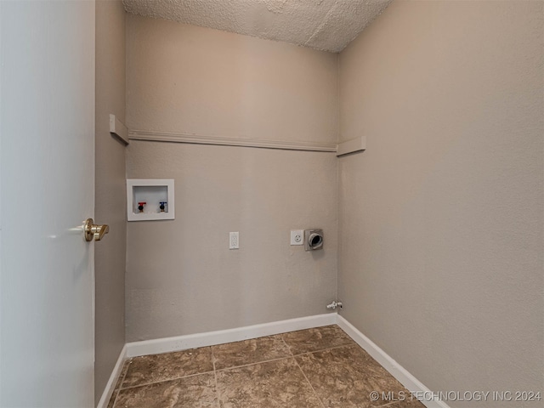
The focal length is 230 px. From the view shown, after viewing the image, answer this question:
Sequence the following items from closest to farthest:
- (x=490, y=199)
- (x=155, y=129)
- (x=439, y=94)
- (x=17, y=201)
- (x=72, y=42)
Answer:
(x=17, y=201) < (x=72, y=42) < (x=490, y=199) < (x=439, y=94) < (x=155, y=129)

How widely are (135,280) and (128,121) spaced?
43.8 inches

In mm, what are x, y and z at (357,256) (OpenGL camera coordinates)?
(675, -413, -1798)

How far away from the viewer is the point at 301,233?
1.94 metres

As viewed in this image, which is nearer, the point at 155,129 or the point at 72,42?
the point at 72,42

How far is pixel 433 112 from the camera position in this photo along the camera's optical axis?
1.21 metres

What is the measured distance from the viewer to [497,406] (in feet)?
3.12

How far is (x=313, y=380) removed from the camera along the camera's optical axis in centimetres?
141

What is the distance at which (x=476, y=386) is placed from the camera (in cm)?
103

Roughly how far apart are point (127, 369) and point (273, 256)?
1.21 metres

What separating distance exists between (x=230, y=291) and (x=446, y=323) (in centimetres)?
136

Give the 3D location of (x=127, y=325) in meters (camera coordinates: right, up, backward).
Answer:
(-1.01, -0.85, -1.59)

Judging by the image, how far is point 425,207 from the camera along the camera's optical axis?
4.14ft

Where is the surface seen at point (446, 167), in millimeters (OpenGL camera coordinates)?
(883, 187, -1150)

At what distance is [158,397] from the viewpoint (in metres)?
1.28

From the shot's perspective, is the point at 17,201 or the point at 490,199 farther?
the point at 490,199

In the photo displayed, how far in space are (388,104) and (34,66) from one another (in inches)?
65.6

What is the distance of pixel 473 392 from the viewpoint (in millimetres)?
1038

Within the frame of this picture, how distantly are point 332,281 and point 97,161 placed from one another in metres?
1.90

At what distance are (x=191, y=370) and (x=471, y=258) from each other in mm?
1713

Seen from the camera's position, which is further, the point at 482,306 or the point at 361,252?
the point at 361,252

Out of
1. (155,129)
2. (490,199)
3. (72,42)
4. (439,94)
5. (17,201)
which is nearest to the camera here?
(17,201)

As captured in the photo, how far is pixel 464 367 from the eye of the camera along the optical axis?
1.07 metres
